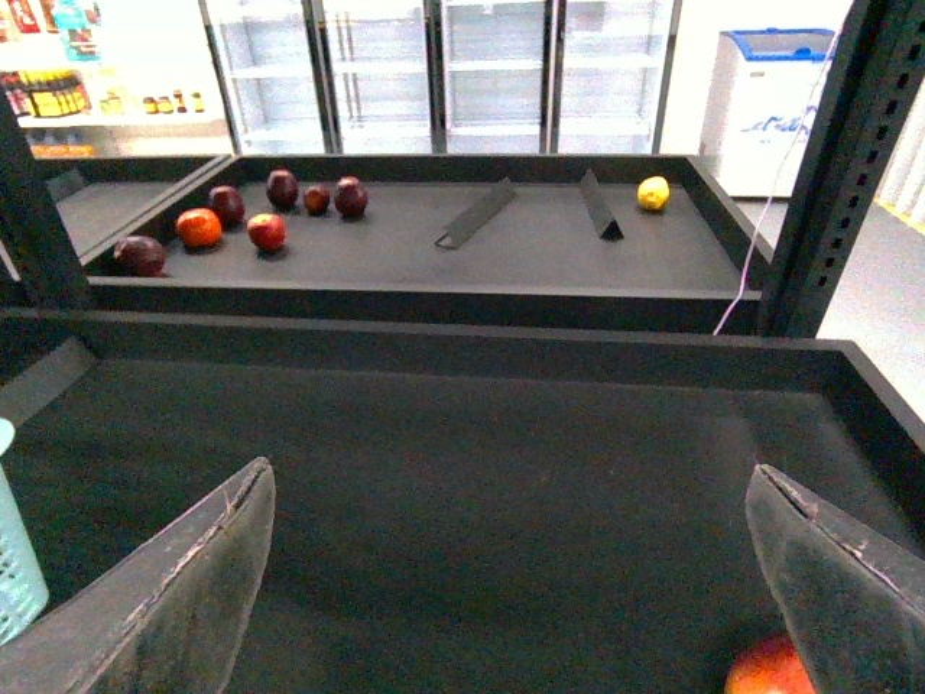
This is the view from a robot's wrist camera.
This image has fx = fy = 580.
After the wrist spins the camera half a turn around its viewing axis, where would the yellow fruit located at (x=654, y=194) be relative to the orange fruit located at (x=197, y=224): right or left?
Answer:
left
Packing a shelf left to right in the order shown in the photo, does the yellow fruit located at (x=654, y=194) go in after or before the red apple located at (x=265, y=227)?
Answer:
after
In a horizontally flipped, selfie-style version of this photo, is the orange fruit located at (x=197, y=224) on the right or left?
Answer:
right
